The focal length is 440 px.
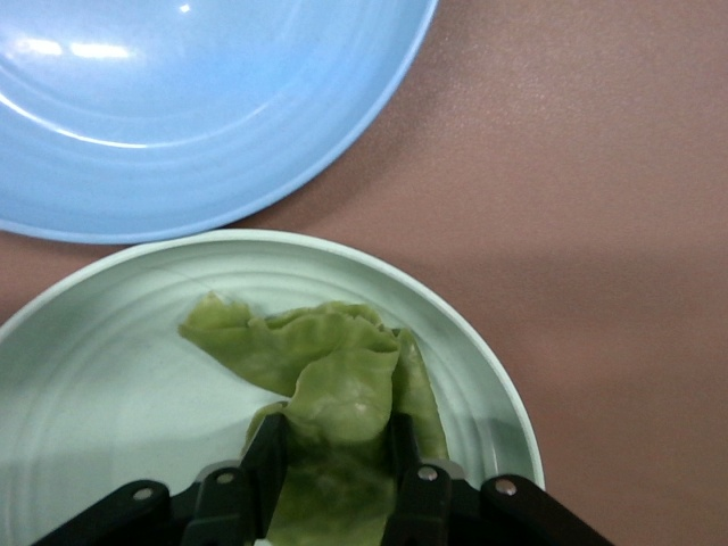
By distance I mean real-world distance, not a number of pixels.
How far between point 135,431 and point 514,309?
150mm

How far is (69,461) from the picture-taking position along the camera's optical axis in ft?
0.52

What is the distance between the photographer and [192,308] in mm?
154

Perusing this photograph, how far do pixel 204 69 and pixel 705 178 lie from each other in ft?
0.61

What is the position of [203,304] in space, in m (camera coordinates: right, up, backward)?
(-0.056, -0.010, -0.151)

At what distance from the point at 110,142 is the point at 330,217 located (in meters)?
0.08

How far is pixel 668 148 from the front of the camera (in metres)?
0.16

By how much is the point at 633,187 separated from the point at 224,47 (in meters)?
0.15

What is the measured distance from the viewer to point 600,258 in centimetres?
16.9

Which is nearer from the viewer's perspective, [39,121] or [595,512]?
[39,121]

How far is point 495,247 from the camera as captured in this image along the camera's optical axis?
16.5 centimetres

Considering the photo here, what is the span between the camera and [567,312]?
0.17 meters

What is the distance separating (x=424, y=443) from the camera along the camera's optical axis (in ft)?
0.50

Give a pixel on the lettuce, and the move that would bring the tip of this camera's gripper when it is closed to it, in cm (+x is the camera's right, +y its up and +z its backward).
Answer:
[330,393], offset (-0.1, 2.2, 2.4)

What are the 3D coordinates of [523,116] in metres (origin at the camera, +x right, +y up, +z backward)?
(0.056, 0.057, -0.157)

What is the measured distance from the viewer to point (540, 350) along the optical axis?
17.4 centimetres

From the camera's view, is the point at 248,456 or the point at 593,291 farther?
the point at 593,291

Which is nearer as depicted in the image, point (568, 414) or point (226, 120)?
point (226, 120)
